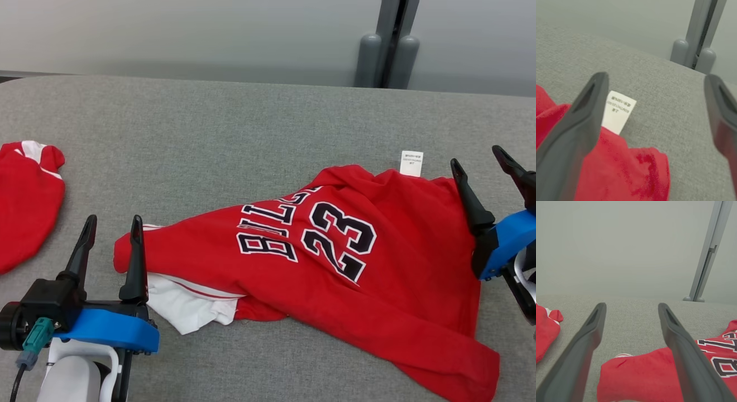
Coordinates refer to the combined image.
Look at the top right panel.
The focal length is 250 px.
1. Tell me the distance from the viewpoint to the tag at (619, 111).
8.0in
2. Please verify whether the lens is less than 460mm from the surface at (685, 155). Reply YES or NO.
YES
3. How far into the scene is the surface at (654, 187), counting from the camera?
6.9in
